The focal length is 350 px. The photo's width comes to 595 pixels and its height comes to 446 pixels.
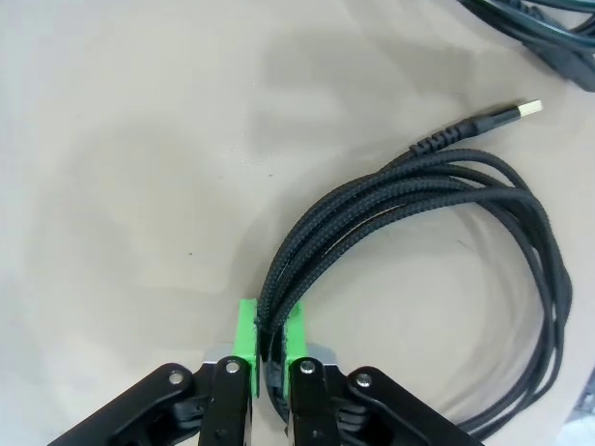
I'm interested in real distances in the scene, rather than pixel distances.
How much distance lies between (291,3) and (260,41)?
2.1 cm

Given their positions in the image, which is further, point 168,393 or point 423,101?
point 423,101

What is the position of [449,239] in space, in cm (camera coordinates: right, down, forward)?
(6.5, 0.7, 14.1)

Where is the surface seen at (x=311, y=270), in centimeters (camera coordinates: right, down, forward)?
(0.5, 1.8, 13.0)

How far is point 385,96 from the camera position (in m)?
0.129

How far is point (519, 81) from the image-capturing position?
0.371 ft

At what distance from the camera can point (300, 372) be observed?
0.097 metres

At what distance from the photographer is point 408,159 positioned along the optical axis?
127 millimetres

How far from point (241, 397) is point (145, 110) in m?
0.136

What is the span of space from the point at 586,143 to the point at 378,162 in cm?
9.6

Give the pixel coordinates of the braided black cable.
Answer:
[325, 221]

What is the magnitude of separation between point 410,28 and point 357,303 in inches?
4.68

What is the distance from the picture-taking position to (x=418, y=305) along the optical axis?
0.150 m

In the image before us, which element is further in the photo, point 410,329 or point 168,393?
point 410,329

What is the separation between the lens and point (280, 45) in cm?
13.2

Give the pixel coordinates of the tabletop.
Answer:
(136, 134)

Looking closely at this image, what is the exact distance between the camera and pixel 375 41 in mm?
123

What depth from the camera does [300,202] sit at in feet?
0.493

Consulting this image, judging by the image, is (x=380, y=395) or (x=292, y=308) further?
(x=292, y=308)
